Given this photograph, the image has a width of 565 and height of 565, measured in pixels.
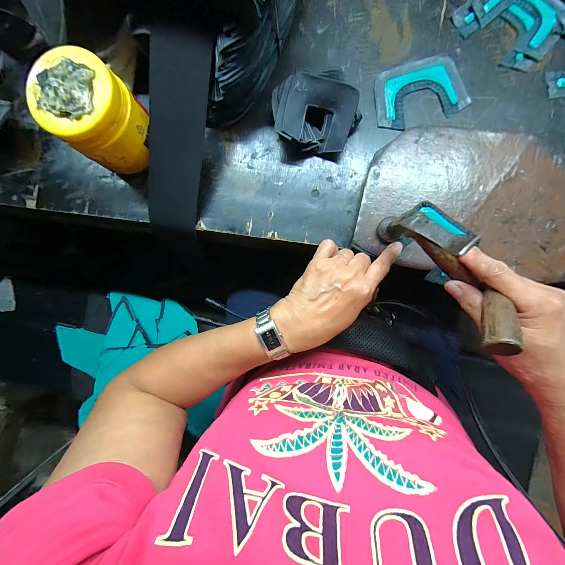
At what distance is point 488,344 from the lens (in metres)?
0.201

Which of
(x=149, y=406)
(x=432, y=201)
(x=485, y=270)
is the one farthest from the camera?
(x=432, y=201)

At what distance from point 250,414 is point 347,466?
83mm

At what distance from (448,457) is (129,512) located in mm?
216

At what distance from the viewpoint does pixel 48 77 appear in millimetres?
251

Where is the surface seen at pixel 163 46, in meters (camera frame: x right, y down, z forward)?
(-0.127, -0.252, 0.267)

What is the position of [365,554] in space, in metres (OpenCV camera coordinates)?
(0.045, 0.148, 0.136)

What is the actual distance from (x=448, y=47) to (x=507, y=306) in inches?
13.35

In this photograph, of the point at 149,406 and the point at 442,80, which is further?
the point at 442,80

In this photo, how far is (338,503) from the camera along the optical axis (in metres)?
0.156

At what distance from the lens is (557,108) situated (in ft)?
1.007

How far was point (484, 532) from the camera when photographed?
0.463ft

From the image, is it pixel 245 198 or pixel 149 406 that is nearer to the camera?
pixel 149 406

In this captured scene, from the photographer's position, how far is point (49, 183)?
360 millimetres

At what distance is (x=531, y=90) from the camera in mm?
307

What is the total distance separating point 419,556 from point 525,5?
0.564m

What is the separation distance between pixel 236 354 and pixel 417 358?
263 millimetres

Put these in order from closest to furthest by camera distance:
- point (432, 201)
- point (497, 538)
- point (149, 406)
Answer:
1. point (497, 538)
2. point (149, 406)
3. point (432, 201)

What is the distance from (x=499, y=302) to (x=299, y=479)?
21.5 cm

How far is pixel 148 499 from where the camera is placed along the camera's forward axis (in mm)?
175

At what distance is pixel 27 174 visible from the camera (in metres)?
0.361

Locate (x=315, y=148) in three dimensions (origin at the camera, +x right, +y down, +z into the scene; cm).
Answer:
(4.3, -17.3, 32.3)
